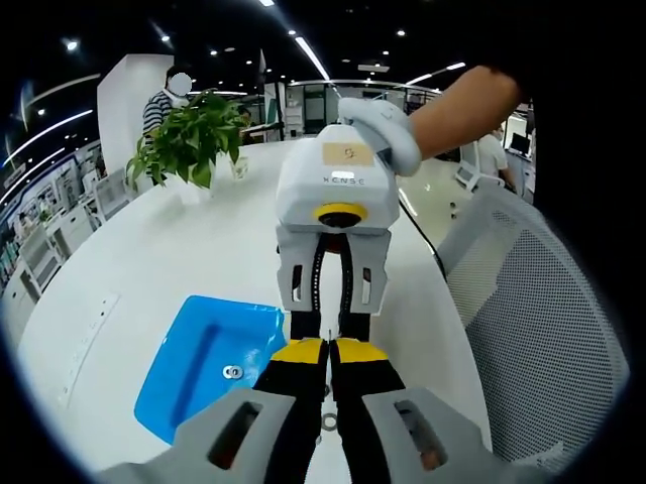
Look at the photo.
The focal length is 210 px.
the spot at pixel (x=220, y=273) vs the spot at pixel (x=288, y=103) closest = spot at pixel (x=220, y=273)
the spot at pixel (x=466, y=95) / the spot at pixel (x=455, y=324) distance (millimeters) = 286
nearer the camera, the spot at pixel (x=455, y=324) or the spot at pixel (x=413, y=190) = spot at pixel (x=455, y=324)
distance from camera to the spot at pixel (x=320, y=123) (millimeters) = 5412
